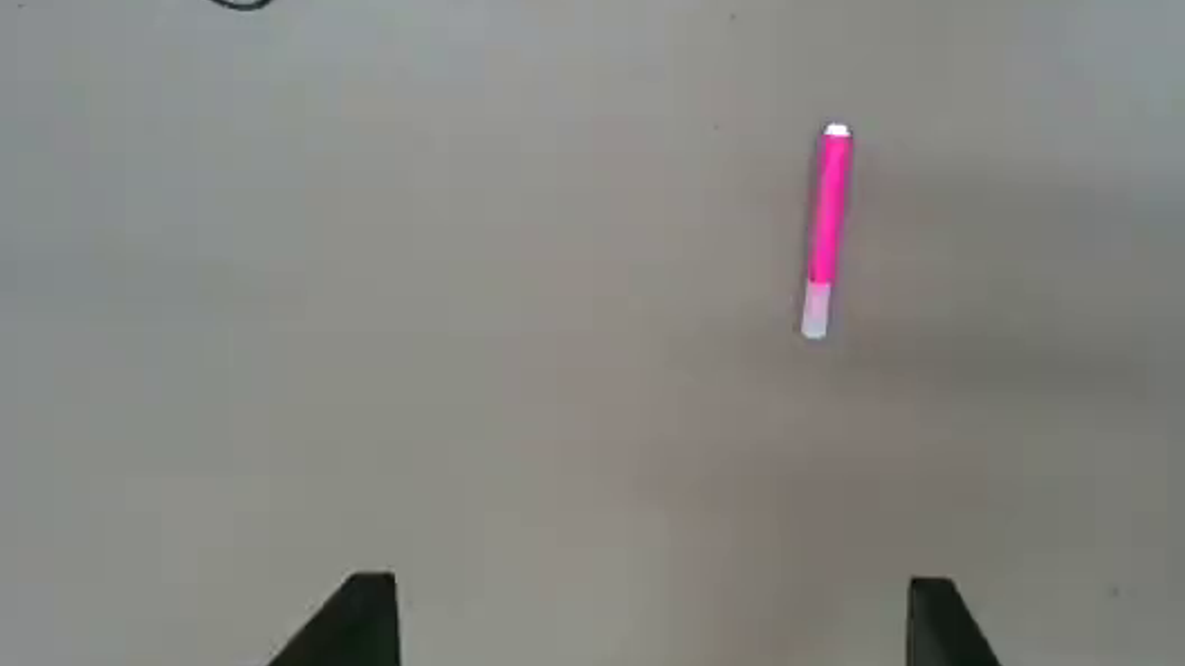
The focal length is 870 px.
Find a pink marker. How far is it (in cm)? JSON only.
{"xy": [838, 144], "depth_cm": 51.8}
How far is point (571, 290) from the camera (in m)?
0.56
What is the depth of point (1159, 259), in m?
0.54
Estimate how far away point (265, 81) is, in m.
0.53
